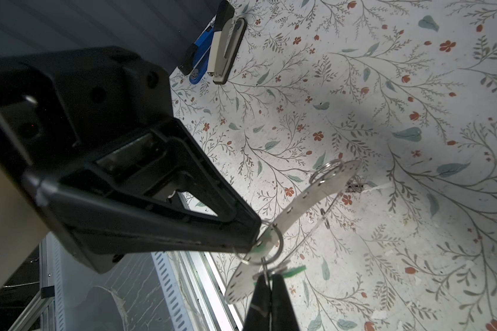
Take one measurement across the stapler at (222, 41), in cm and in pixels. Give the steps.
Actual span ≈ 5.9 cm
Edges: (212, 39), (239, 46)
Apparent span = √((239 - 212)² + (46 - 39)²) = 28 px
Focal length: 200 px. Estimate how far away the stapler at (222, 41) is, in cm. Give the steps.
Distance from the camera = focal length × actual span / apparent span = 200 × 5.9 / 28 = 42.1 cm
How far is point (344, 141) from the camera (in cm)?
30.1
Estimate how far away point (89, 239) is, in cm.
9.1
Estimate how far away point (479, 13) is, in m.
0.261
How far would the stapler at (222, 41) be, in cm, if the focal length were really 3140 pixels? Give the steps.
Distance from the camera = focal length × actual span / apparent span = 3140 × 5.9 / 28 = 661.6 cm
